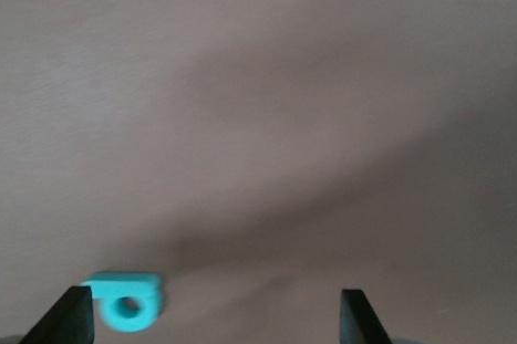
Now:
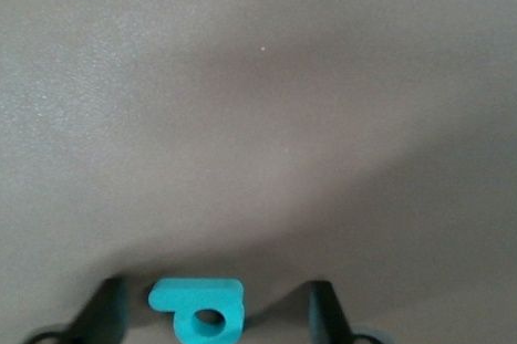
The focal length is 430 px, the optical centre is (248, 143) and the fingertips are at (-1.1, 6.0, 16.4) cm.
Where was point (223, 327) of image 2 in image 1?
[140, 311]
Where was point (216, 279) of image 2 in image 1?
[137, 273]
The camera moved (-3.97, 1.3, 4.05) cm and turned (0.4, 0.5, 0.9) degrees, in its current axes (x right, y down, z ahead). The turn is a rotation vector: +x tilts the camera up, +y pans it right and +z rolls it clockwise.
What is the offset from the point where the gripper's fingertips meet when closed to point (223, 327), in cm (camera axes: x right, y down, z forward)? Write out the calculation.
In image 1: (140, 311)
Lens distortion: small
Corrected for the turn = (140, 311) rotated by (-0.4, -0.5, -0.9) degrees = (138, 317)
Shift in x = 138 - 223 = -85 px
Pixels from centre = 138 - 248 = -110 px
Depth = (focal length * move right - pixels from centre * move ahead) / shift = (430 * (-3.97) - (-110) * 4.05) / (-85) = (-1707.1 - (-445.5)) / (-85) = -1261.6 / (-85) = 14.8 cm
Right of the camera = (x - centre x) * depth / focal length = (223 - 248) * 14.8 / 430 = -0.9 cm
Down from the camera = (y - centre y) * depth / focal length = (327 - 143) * 14.8 / 430 = 6.3 cm
Offset = (right, down, depth) - fingertips = (-0.9, 6.3, 14.8) - (-1.1, 6.0, 16.4) = (0.2, 0.3, -1.6) cm
Between the fingers? yes
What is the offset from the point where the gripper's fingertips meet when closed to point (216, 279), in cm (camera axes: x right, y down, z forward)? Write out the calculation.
In image 1: (137, 273)
Lens distortion: small
Corrected for the turn = (137, 273) rotated by (-0.4, -0.5, -0.9) degrees = (135, 278)
Shift in x = 135 - 216 = -81 px
Pixels from centre = 135 - 248 = -113 px
Depth = (focal length * move right - pixels from centre * move ahead) / shift = (430 * (-3.97) - (-113) * 4.05) / (-81) = (-1707.1 - (-457.65)) / (-81) = -1249.45 / (-81) = 15.4 cm
Right of the camera = (x - centre x) * depth / focal length = (216 - 248) * 15.4 / 430 = -1.1 cm
Down from the camera = (y - centre y) * depth / focal length = (279 - 143) * 15.4 / 430 = 4.9 cm
Offset = (right, down, depth) - fingertips = (-1.1, 4.9, 15.4) - (-1.1, 6.0, 16.4) = (0.0, -1.1, -1.0) cm
Between the fingers? maybe
